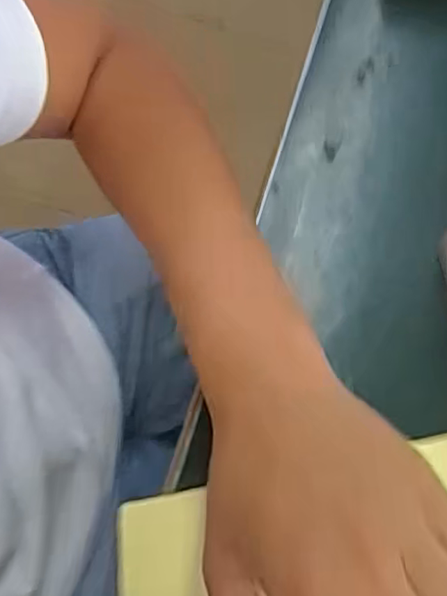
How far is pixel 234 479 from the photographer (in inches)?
9.47

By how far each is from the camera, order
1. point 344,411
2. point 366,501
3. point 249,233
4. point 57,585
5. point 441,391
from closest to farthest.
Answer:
1. point 366,501
2. point 344,411
3. point 249,233
4. point 441,391
5. point 57,585

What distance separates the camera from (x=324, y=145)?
336mm

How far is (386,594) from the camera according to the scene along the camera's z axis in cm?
20.6

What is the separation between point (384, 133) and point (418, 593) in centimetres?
25.2

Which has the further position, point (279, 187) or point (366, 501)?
point (279, 187)

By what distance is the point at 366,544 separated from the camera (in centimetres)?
21.4

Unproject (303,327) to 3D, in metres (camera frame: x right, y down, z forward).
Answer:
(0.039, 0.012, 0.263)

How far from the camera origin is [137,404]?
0.530 meters

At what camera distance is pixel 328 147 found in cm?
33.6

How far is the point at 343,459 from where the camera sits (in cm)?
23.3

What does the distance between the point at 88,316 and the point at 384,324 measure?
10.01 inches

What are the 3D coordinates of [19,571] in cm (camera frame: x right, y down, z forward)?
(-12.1, 16.2, 40.8)

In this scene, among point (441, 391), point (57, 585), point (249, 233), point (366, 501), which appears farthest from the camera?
point (57, 585)

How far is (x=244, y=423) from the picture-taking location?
0.250m

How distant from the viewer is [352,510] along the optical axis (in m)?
0.221

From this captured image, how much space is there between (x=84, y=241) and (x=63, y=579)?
247 millimetres

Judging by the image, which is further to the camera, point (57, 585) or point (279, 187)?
point (57, 585)

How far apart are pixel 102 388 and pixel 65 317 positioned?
0.061 metres

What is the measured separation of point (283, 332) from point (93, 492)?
25.0cm

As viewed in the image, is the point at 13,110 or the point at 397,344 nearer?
the point at 13,110

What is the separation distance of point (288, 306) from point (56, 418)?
8.55 inches

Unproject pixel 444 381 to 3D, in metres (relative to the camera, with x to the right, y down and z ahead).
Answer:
(0.128, 0.047, 0.318)
